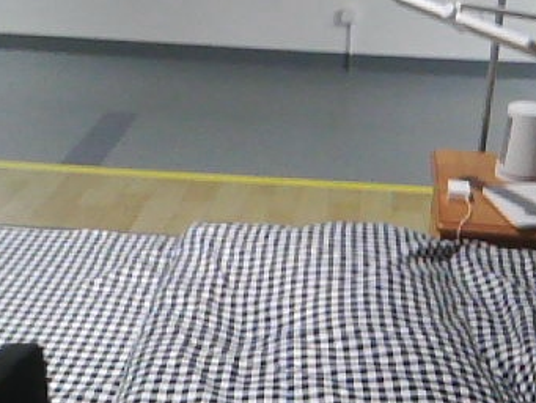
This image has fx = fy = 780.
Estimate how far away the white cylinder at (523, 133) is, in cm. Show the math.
Physical size ≈ 19.5 cm
Endpoints: (521, 180), (526, 102)
Size in the image = √((526 − 521)² + (180 − 102)²) = 78 px
Depth = focal length × physical size / size in the image = 780 × 19.5 / 78 = 195.0 cm
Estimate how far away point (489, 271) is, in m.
1.455
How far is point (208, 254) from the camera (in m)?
1.442
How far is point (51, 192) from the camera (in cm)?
298.5
